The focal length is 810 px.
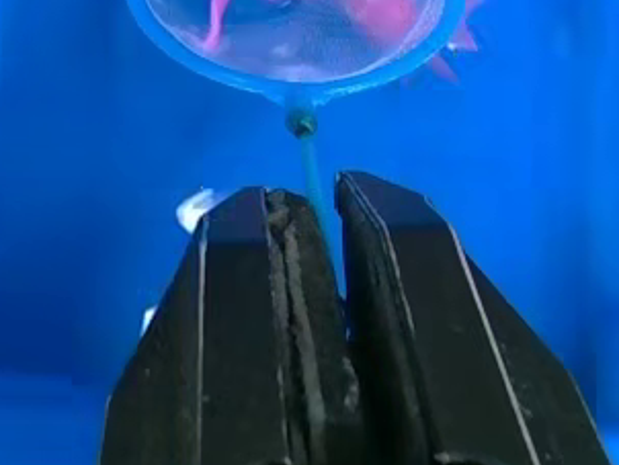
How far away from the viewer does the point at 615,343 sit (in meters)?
0.214

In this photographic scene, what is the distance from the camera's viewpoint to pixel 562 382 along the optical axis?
0.214ft

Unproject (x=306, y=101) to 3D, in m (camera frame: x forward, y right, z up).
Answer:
(0.159, -0.001, 0.026)

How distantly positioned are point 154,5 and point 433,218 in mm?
103

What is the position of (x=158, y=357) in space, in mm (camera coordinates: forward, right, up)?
(66, -12, -10)

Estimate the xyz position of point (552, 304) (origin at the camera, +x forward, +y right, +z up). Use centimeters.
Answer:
(22.0, 6.4, -1.9)

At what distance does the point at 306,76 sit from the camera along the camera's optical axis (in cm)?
15.9

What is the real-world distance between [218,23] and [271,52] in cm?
1.3

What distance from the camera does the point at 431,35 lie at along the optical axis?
167 mm

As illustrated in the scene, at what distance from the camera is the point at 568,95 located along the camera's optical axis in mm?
233

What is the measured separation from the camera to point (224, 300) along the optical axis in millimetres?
69

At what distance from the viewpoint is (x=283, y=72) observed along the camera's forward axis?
15.9 centimetres

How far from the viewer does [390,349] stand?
66 mm

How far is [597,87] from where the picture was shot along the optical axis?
0.755 feet

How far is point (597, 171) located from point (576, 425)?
0.582 ft
